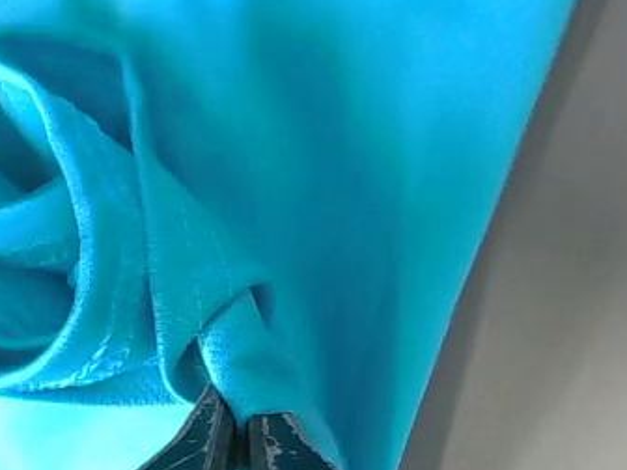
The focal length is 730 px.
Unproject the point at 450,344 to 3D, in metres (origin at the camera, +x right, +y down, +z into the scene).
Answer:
(0.035, 0.028, 0.186)

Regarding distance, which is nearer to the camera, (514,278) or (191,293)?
(191,293)

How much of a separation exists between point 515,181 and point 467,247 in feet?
0.06

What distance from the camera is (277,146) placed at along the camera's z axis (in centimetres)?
17.7

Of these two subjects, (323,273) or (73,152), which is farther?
(323,273)

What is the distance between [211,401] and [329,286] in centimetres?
6.4

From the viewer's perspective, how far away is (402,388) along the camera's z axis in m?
0.19

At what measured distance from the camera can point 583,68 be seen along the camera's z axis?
14.9cm

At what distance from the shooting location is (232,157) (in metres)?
0.18

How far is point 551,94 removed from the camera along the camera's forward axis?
153 mm

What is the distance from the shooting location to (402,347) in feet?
0.61

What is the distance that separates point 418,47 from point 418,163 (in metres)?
0.03

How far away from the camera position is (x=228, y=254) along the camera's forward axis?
156 millimetres

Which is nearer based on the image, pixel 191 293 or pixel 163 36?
pixel 191 293

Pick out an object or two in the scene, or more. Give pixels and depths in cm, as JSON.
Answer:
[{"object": "teal cloth", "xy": [318, 68], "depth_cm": 16.8}]

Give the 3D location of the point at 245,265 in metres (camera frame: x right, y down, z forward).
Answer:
(-0.015, 0.007, 0.156)

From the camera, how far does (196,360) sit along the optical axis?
143 mm
